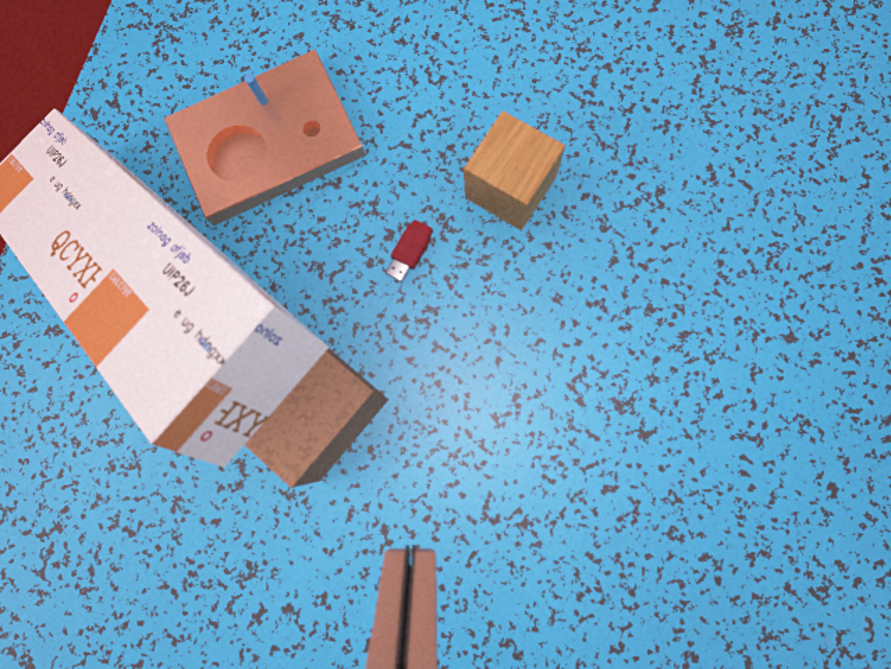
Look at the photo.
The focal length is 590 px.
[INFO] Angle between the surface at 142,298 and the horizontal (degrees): 22°
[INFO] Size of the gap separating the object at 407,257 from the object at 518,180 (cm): 2.0 centimetres
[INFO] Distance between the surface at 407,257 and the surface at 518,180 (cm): 5.4 centimetres
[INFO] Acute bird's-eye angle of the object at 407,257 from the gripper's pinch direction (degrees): 62°
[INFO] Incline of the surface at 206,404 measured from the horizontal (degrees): 68°
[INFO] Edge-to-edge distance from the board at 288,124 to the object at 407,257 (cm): 3.8 centimetres
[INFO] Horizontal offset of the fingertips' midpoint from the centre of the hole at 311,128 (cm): 16.6 centimetres
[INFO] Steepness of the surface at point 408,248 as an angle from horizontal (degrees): 0°
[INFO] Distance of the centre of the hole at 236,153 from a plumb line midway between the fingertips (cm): 17.0 centimetres
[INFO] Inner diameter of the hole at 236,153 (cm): 2.6 centimetres
